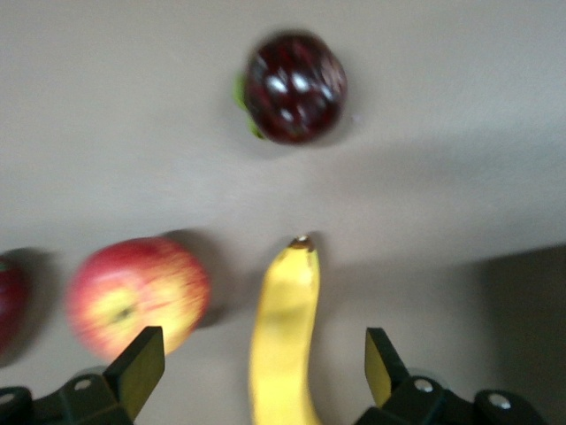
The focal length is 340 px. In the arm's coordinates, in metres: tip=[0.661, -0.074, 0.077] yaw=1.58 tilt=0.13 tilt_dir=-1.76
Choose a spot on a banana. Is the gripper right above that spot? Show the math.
Banana: at (279, 394)
Going straight down, the gripper lands at: (276, 317)
Error right in the image ≈ 0.001 m
Error up in the image ≈ -0.047 m
Image right, in the arm's axes = (cos(yaw), sin(yaw)) = (cos(1.58), sin(1.58)) = (-0.009, 1.000)
Image up, in the arm's axes = (-sin(yaw), cos(yaw)) = (-1.000, -0.009)
Move = error right × image right + error up × image up = 0.001 × (-0.009, 1.000) + (-0.047) × (-1.000, -0.009) = (0.047, 0.001) m
Target = tip + move = (0.661, -0.074) + (0.047, 0.001) = (0.708, -0.073) m
Distance to move = √(0.047² + 0.001²) = 0.047 m
Lined up (within 0.02 m)? 0.047 ≥ 0.02, so no
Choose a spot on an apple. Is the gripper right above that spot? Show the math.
Apple: at (136, 283)
Going straight down, the gripper lands at: (276, 317)
Error right in the image ≈ -0.071 m
Error up in the image ≈ 0.026 m
Image right, in the arm's axes = (cos(yaw), sin(yaw)) = (cos(1.58), sin(1.58)) = (-0.009, 1.000)
Image up, in the arm's axes = (-sin(yaw), cos(yaw)) = (-1.000, -0.009)
Move = error right × image right + error up × image up = -0.071 × (-0.009, 1.000) + 0.026 × (-1.000, -0.009) = (-0.025, -0.071) m
Target = tip + move = (0.661, -0.074) + (-0.025, -0.071) = (0.636, -0.145) m
Distance to move = √((-0.025)² + (-0.071)²) = 0.075 m
Lined up (within 0.02 m)? 0.075 ≥ 0.02, so no
